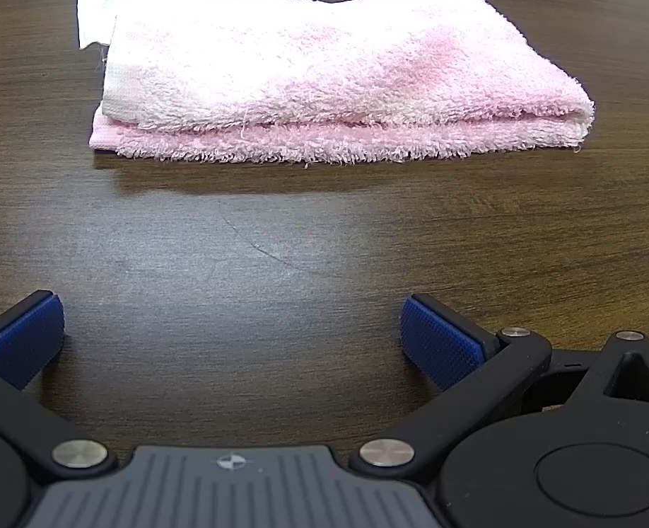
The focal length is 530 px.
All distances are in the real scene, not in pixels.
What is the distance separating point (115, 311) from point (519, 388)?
0.401 ft

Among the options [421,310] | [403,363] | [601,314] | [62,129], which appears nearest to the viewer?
[421,310]

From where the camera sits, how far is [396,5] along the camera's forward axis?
0.286 meters

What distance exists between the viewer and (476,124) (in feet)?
0.763

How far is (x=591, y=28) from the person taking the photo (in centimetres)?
39.9

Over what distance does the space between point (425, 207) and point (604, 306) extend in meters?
0.083

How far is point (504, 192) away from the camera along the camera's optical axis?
222 millimetres

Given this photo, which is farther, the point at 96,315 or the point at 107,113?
the point at 107,113

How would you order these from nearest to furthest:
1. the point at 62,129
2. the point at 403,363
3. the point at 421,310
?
1. the point at 421,310
2. the point at 403,363
3. the point at 62,129

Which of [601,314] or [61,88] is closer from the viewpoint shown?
[601,314]

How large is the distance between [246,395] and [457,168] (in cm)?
14.1

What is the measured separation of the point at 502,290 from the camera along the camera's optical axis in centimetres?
18.3

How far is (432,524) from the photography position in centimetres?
5.4

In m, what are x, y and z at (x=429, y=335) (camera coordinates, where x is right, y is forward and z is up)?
(0.027, 0.132, -0.019)

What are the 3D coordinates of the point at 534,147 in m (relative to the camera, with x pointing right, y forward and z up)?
(0.108, 0.248, 0.054)

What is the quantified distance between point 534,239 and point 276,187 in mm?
107

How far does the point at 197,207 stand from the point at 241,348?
64mm

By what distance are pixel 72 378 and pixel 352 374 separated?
8.2 centimetres

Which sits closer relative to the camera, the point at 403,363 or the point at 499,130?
the point at 403,363

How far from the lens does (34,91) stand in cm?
23.5

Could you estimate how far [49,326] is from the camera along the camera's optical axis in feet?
0.411

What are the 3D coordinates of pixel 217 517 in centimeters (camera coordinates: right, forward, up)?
(-1.1, 5.3, -2.9)

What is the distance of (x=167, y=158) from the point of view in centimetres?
20.8
